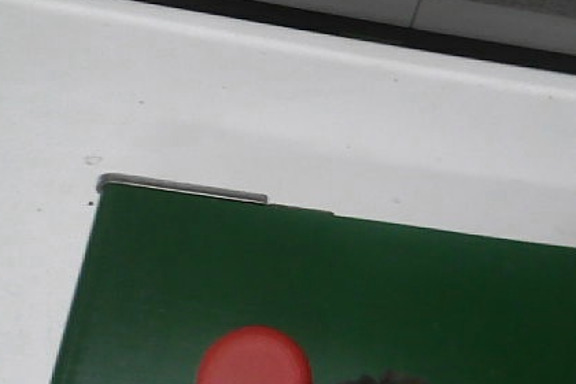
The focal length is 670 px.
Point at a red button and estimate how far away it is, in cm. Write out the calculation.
Position in the image: (255, 372)
Edges: (196, 383), (310, 383)
Span in pixels = 310 - 196 = 114 px
Actual span ≈ 4.2 cm
Distance = focal length · actual span / span in pixels = 670 · 4.2 / 114 = 24.7 cm
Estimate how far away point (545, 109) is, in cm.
46.2
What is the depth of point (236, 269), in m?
0.316
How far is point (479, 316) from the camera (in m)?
0.328
